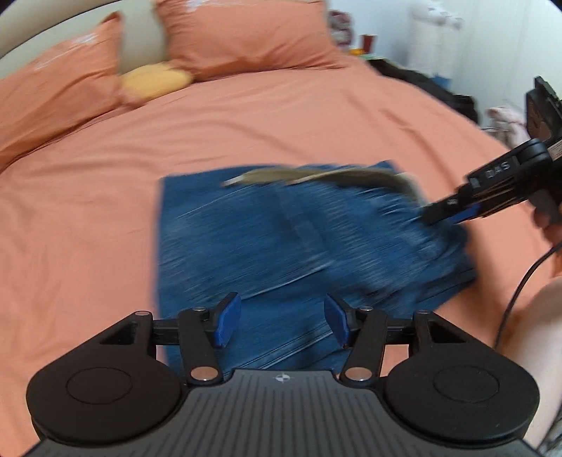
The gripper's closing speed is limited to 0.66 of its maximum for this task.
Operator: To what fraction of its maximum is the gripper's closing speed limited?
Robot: 0.66 of its maximum
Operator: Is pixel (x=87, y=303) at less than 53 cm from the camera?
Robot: Yes
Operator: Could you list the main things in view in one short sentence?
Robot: The view shows a black gripper with blue-tipped fingers, dark blue fabric, an orange sheet, orange cushions, a yellow cushion and part of another black device.
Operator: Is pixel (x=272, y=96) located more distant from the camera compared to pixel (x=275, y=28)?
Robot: No
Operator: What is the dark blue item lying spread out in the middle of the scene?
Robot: A piece of fabric
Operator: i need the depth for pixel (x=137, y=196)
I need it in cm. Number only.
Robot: 32.9
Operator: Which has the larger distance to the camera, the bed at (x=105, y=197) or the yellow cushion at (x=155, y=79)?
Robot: yellow cushion
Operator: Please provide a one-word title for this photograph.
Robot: Laundry
